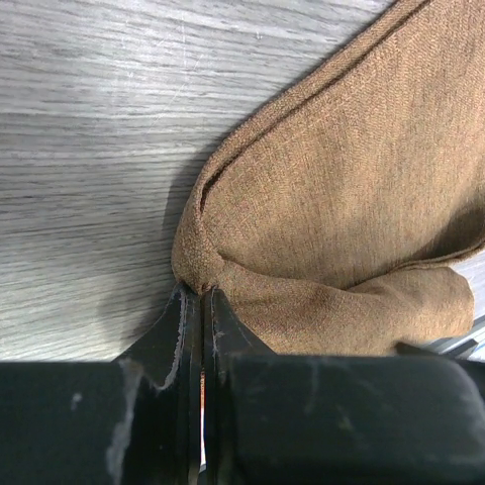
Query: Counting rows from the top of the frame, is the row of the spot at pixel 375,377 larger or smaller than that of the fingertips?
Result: larger
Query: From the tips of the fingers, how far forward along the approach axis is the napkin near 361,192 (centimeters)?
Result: 5.5
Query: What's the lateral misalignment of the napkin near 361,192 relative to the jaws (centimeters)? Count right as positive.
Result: +7.5
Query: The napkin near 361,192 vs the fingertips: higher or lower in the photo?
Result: higher
